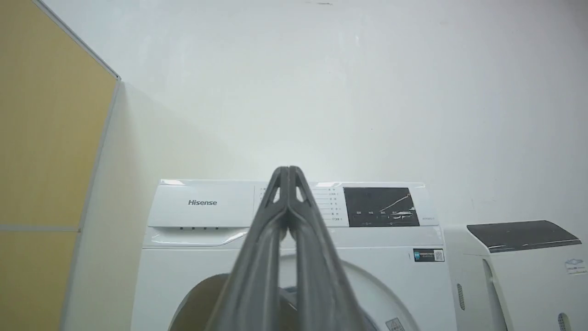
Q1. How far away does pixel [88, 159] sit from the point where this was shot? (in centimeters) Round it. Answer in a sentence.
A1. The range from the camera to pixel [88, 159] is 84 cm.

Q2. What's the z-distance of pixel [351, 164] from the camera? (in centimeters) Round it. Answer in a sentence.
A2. Relative to the camera, pixel [351, 164] sits at a depth of 92 cm.

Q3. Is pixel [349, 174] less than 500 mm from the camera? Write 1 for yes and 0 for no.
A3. 0

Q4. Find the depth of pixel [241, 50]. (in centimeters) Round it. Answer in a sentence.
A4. Pixel [241, 50] is at a depth of 104 cm.

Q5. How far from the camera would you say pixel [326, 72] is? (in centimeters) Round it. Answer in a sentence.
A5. The range from the camera to pixel [326, 72] is 102 cm.

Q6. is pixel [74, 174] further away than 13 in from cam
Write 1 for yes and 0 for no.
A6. 1

